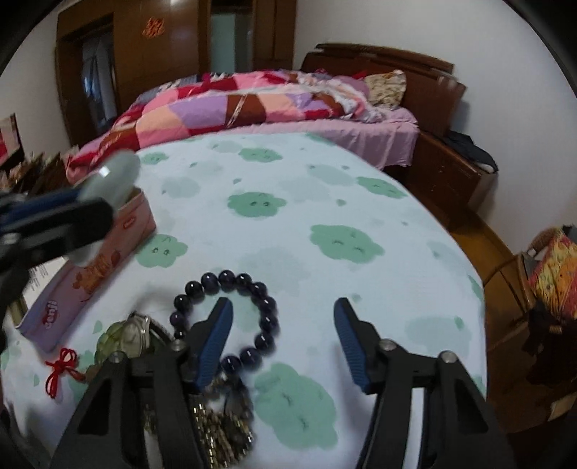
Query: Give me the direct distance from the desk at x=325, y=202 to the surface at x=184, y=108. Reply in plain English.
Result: 83.3cm
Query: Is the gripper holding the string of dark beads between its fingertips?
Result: No, it isn't.
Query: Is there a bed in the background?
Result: Yes, there is a bed at the back of the room.
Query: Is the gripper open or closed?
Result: It is open.
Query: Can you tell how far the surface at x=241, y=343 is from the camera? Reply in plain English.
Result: That's 13.9cm.
